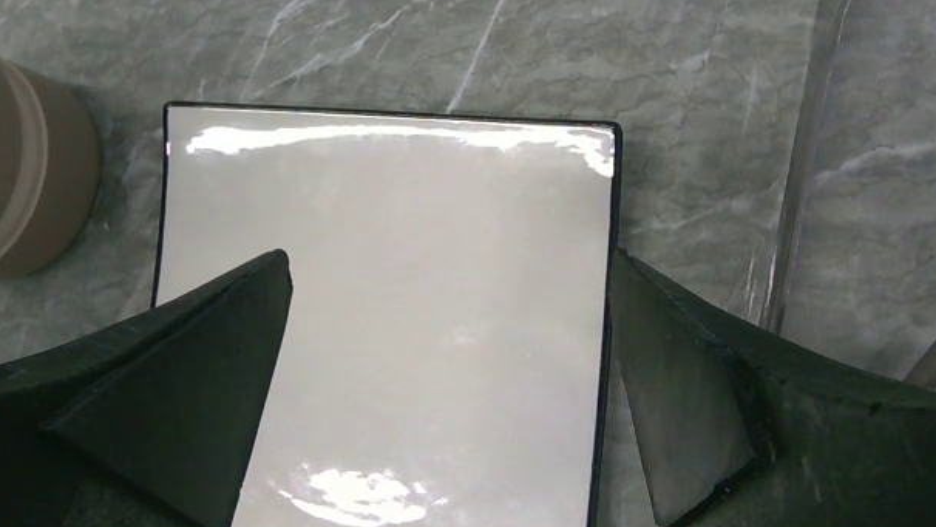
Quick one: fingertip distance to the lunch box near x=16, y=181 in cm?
23 centimetres

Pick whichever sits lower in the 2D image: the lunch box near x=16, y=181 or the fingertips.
the fingertips

